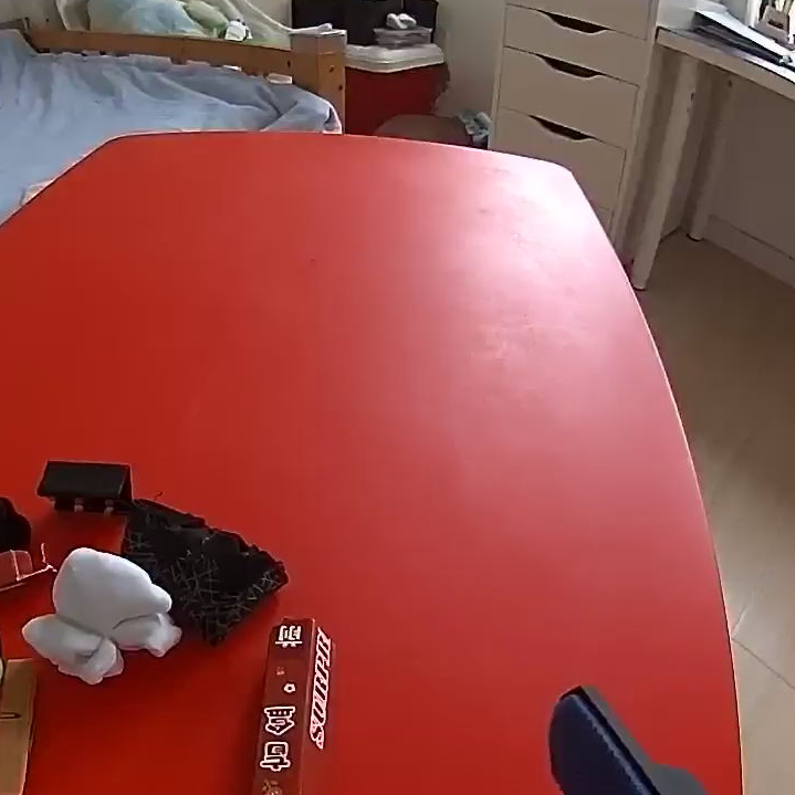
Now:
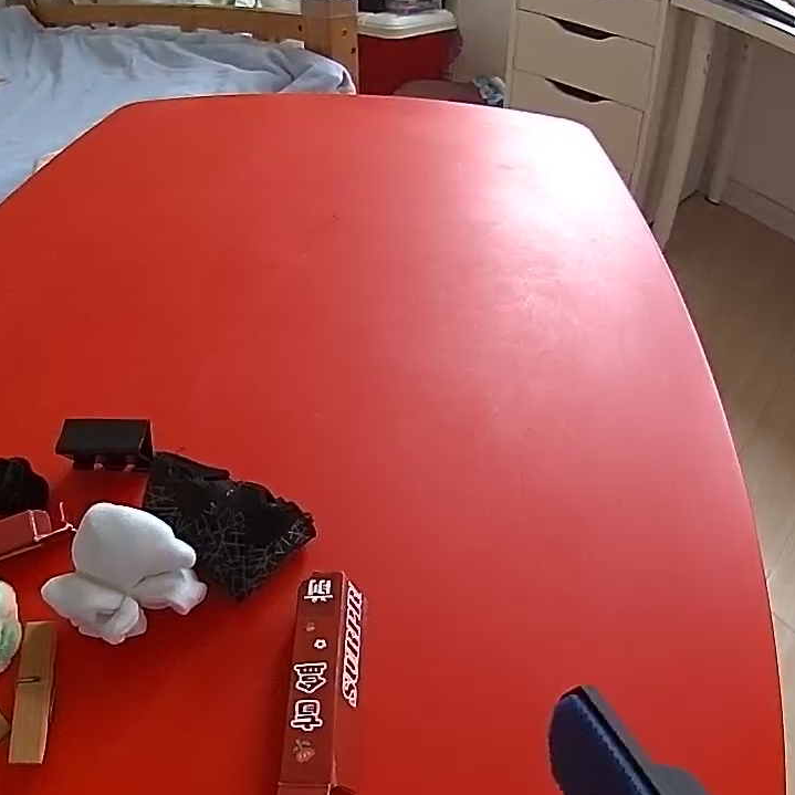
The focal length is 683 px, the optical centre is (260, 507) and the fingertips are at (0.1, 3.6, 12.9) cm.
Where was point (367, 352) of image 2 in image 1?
[343, 401]
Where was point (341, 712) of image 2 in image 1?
[308, 754]
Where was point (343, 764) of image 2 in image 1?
out of view
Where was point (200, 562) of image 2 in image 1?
[176, 607]
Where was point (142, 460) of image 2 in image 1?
[121, 505]
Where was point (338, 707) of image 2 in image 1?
[306, 749]
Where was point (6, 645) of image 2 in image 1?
out of view
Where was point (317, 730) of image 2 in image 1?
[285, 770]
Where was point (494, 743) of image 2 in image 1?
[461, 780]
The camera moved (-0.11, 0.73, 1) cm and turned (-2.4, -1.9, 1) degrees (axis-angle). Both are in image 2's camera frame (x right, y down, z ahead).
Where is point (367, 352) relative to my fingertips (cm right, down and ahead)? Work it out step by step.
Match in image 1: (343, 401)
Lens distortion: too large to triangulate
Estimated depth ~ 34.4 cm
Right of the camera ~ 5.6 cm
Down from the camera ~ -8.1 cm
From the fingertips = (right, down, depth) - fingertips = (5.6, -8.1, 34.4) - (0.1, 3.6, 12.9) = (5.5, -11.7, 21.5) cm
Is that point where the fingertips would close? no
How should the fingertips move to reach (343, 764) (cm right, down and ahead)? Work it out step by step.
Match in image 1: out of view, so can't triangulate
Estimated depth ~ 20.3 cm
Right of the camera ~ 2.6 cm
Down from the camera ~ 8.1 cm
From the fingertips = (right, down, depth) - fingertips = (2.6, 8.1, 20.3) - (0.1, 3.6, 12.9) = (2.5, 4.5, 7.4) cm
Is that point where the fingertips would close? no
